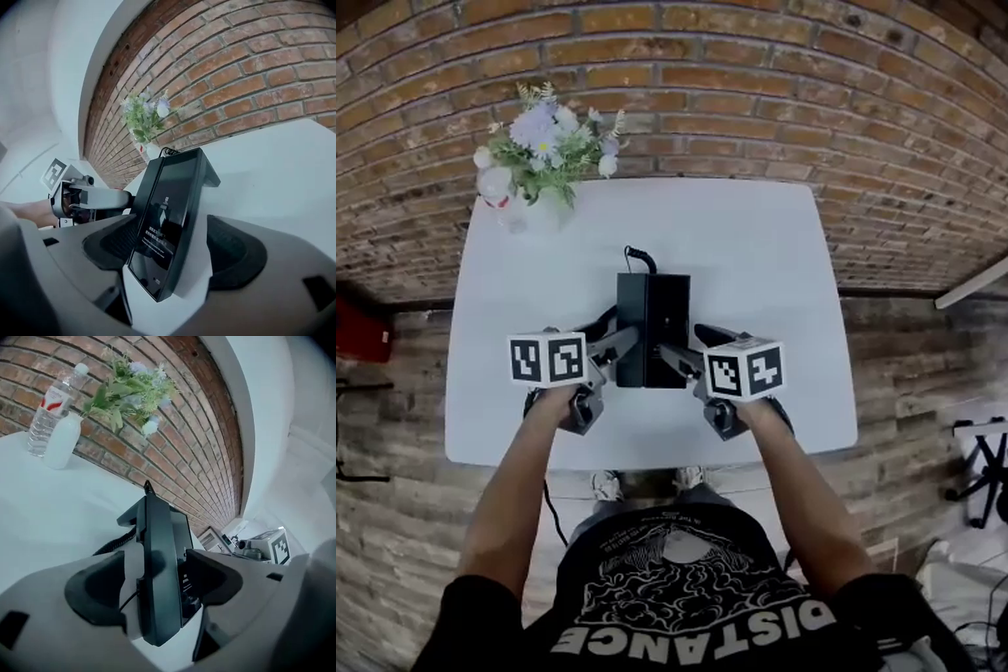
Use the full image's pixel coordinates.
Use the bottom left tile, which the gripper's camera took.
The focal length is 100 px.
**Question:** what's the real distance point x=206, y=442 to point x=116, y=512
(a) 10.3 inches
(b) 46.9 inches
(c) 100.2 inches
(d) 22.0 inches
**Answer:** (d) 22.0 inches

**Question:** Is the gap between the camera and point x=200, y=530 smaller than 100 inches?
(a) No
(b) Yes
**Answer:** (b) Yes

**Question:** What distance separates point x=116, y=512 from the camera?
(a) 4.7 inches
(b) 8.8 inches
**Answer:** (b) 8.8 inches

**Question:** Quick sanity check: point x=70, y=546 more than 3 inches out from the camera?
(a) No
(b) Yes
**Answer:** (b) Yes

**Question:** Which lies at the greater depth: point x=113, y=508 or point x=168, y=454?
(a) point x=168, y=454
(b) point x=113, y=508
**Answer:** (a) point x=168, y=454

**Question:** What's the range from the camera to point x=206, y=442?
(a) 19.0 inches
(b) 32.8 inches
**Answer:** (a) 19.0 inches

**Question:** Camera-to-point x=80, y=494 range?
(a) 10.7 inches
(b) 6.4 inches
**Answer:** (b) 6.4 inches

